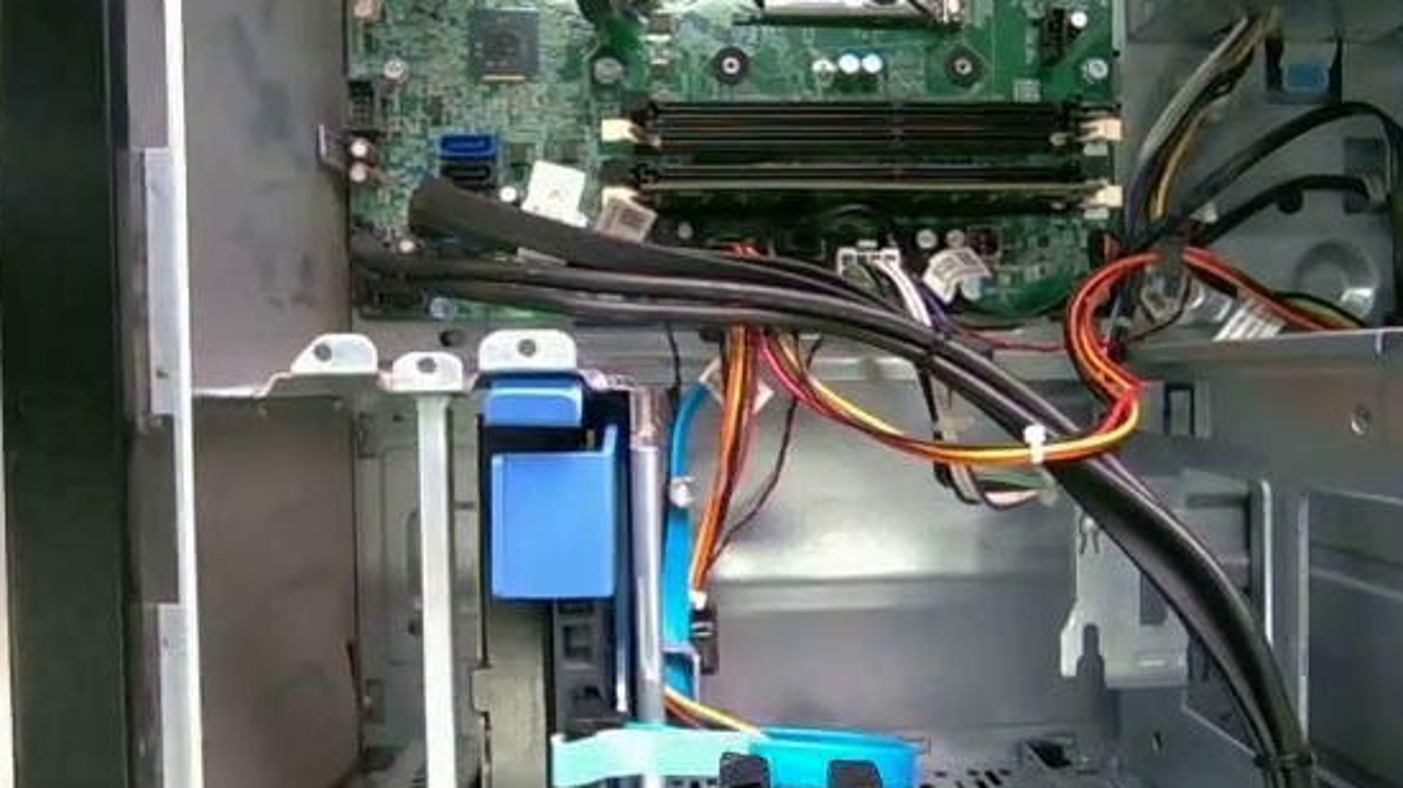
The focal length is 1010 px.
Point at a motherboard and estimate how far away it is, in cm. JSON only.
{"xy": [794, 19], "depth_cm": 32.2}
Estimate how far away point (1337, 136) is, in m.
0.342
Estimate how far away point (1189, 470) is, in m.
0.285
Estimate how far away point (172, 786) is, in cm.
17.0
